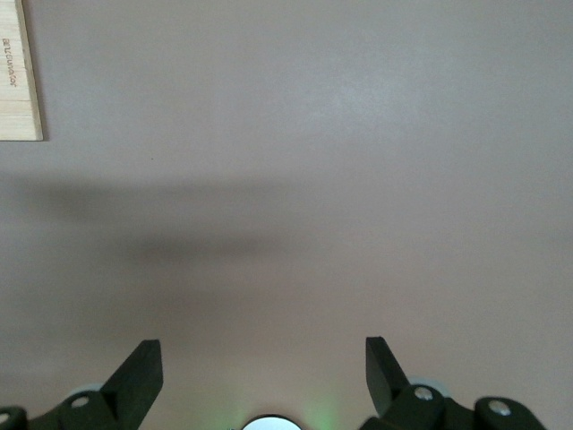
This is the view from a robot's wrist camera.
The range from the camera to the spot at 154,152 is 0.590 m.
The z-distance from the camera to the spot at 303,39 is 0.543 m.
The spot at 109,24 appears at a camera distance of 0.545 m.
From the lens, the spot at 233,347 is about 0.671 m away.
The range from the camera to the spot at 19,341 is 0.680 m.
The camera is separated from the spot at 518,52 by 0.539 m.
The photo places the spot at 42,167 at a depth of 0.600 m.
